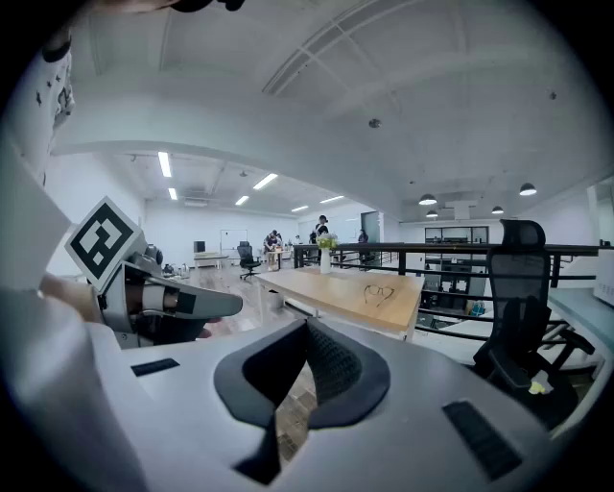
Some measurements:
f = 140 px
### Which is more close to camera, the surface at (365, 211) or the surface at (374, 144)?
the surface at (374, 144)

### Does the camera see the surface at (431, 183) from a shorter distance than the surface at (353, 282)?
nope

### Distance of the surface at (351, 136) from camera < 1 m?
nope

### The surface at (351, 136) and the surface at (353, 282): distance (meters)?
about 3.24 m

